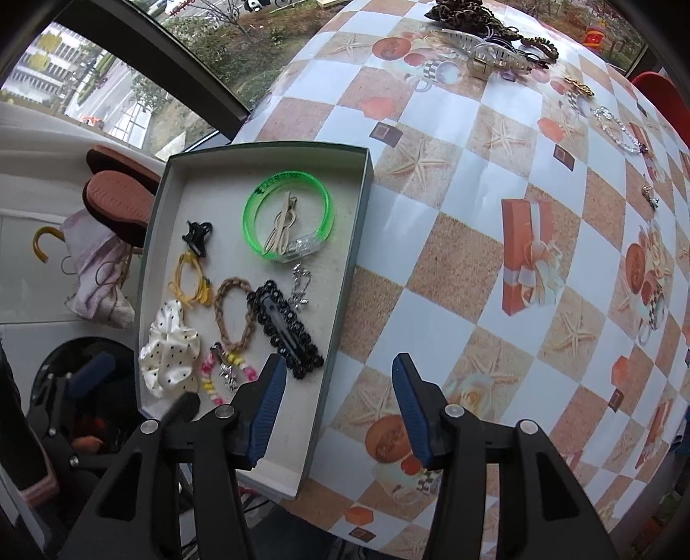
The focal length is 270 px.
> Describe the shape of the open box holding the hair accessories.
The box is rectangular.
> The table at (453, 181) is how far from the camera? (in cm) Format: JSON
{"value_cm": 18.7}
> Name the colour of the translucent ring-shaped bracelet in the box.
Bright green
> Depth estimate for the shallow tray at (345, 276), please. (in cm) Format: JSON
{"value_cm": 17.0}
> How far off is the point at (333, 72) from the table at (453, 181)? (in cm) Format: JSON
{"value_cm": 17.6}
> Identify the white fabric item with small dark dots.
It is a polka-dot hair scrunchie.
